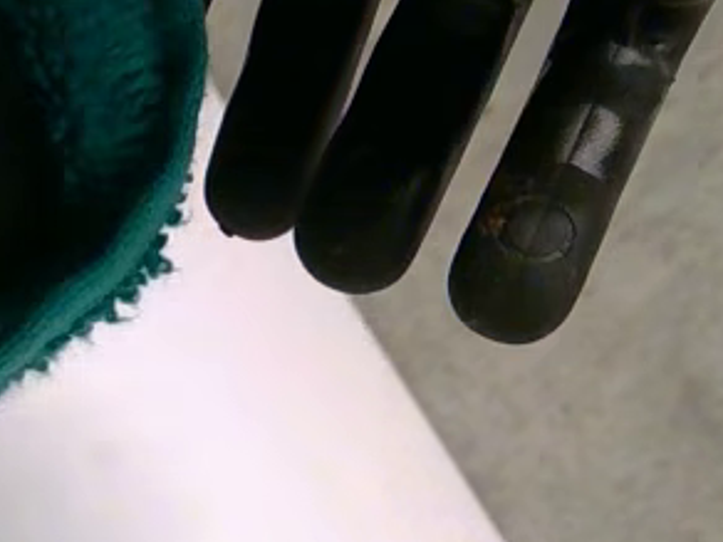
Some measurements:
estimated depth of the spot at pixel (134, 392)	424mm
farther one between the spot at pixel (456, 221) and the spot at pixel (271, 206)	the spot at pixel (456, 221)
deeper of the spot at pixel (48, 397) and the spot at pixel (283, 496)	the spot at pixel (283, 496)
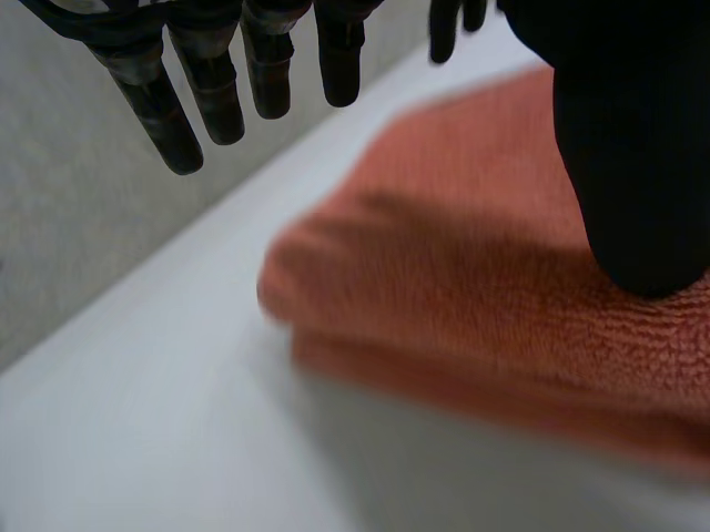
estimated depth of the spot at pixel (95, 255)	561mm
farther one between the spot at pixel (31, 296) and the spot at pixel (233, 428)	the spot at pixel (31, 296)
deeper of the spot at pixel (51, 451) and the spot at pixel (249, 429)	the spot at pixel (51, 451)
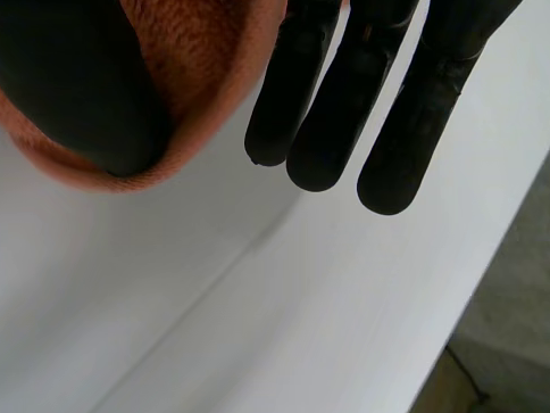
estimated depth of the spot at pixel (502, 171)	305mm
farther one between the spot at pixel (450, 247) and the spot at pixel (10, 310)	the spot at pixel (450, 247)
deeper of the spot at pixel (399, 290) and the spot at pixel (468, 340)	the spot at pixel (468, 340)
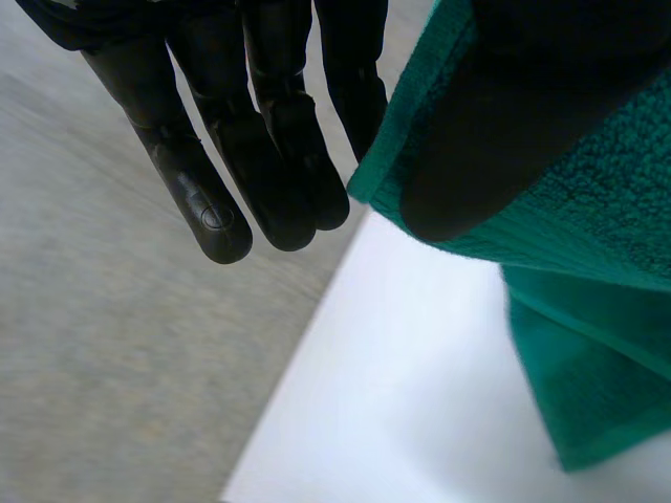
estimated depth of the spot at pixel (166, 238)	640mm
